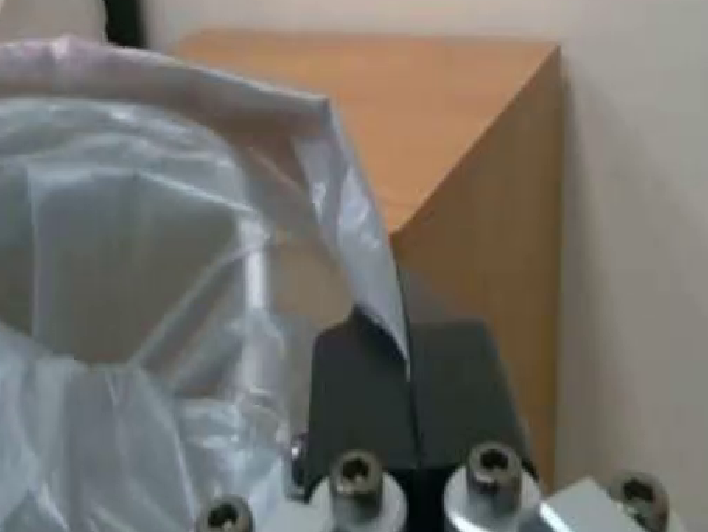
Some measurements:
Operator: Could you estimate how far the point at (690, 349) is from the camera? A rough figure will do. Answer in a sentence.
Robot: From where the picture was taken, the point at (690, 349) is about 624 millimetres away.
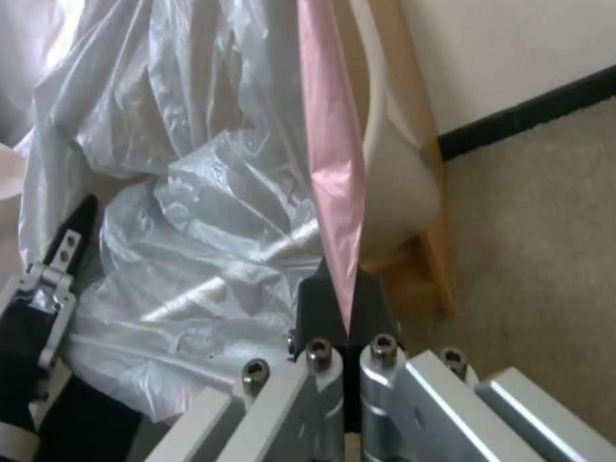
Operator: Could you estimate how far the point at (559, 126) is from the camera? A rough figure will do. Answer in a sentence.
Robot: From where the picture was taken, the point at (559, 126) is about 671 millimetres away.
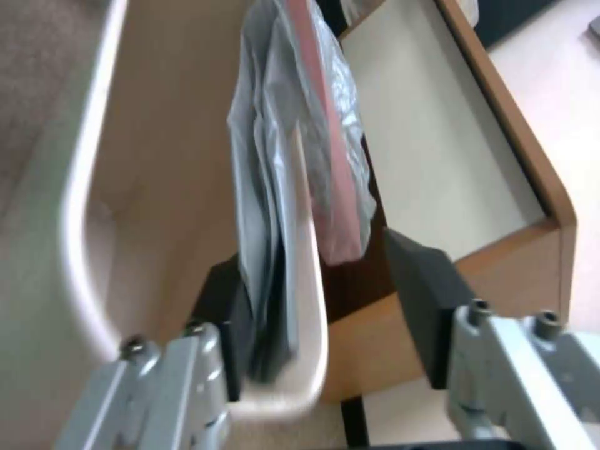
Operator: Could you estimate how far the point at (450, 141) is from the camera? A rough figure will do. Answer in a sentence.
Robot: From where the picture was taken, the point at (450, 141) is about 369 millimetres away.
